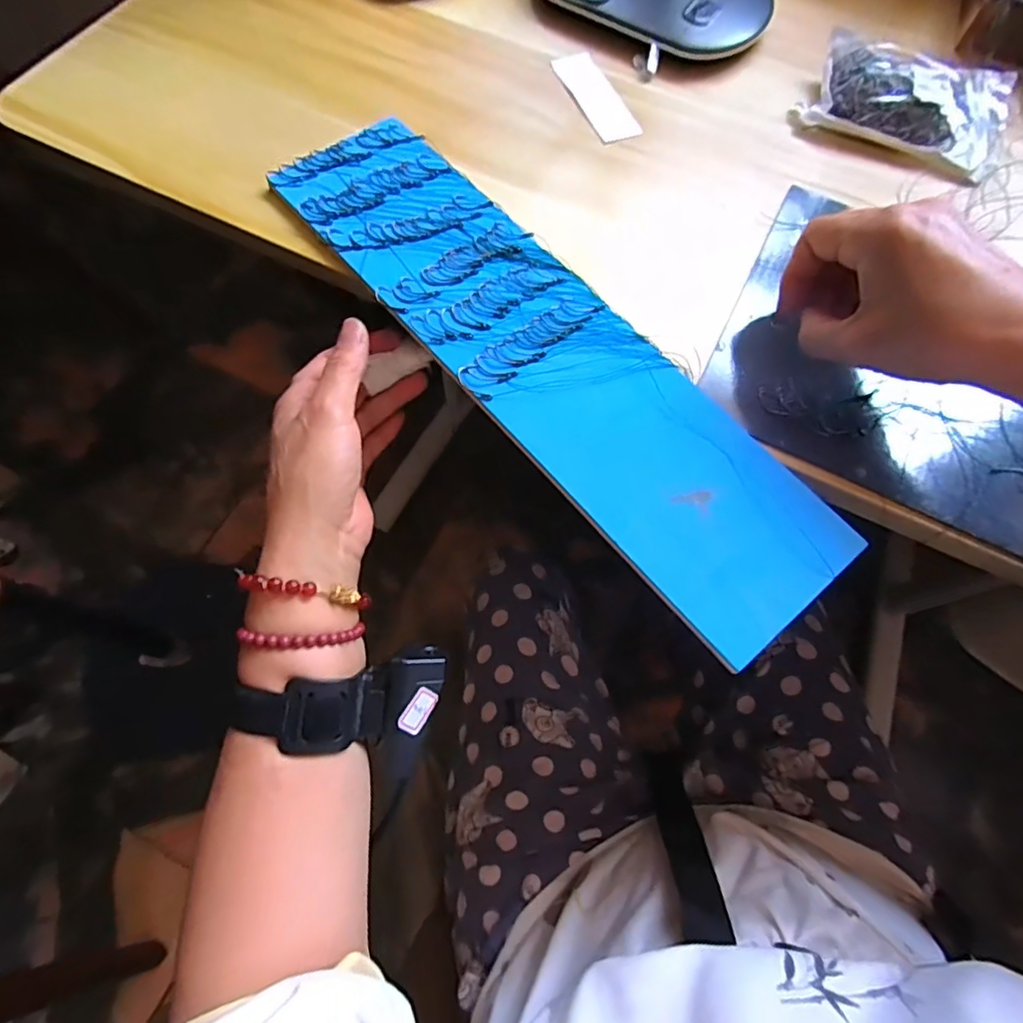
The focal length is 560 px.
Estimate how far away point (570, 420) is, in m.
0.312
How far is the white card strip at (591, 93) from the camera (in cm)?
40.8
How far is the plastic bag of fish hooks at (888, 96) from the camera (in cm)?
39.8
